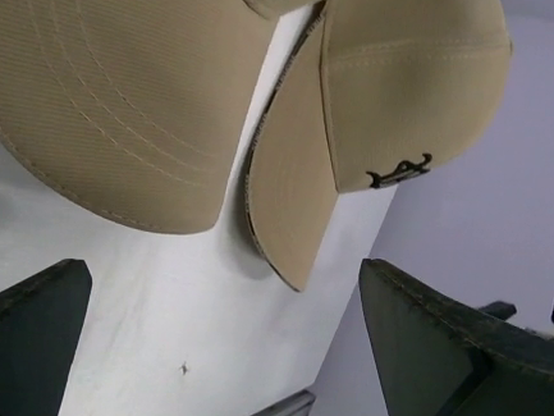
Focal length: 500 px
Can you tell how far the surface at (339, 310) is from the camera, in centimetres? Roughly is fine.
The surface at (339, 310) sits about 76 cm away.
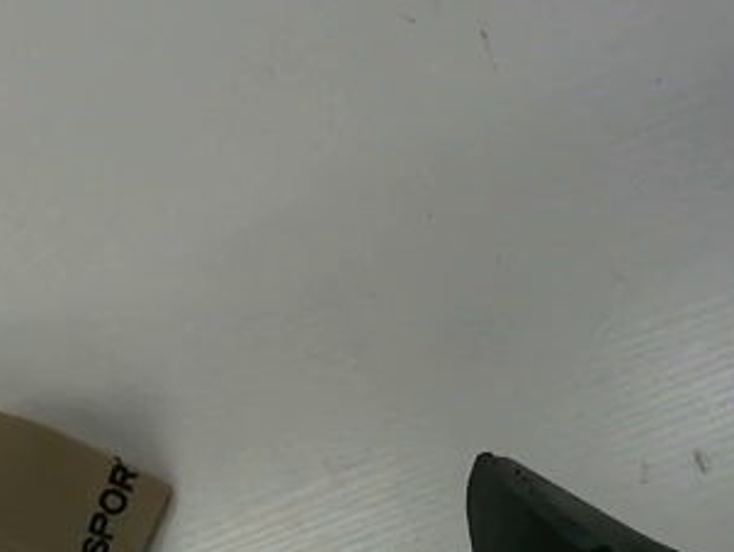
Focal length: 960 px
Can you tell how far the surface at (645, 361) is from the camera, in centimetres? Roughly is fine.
The surface at (645, 361) sits about 33 cm away.
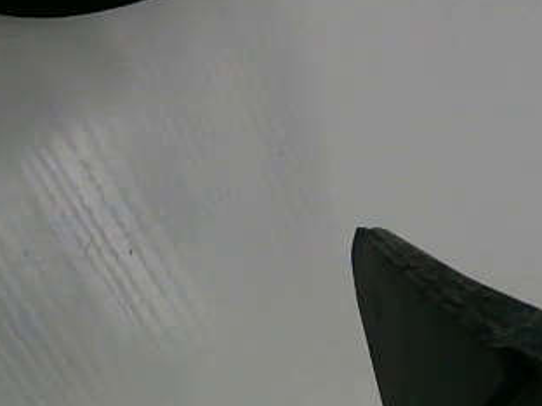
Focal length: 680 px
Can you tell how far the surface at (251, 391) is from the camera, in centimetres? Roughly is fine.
The surface at (251, 391) sits about 27 cm away.
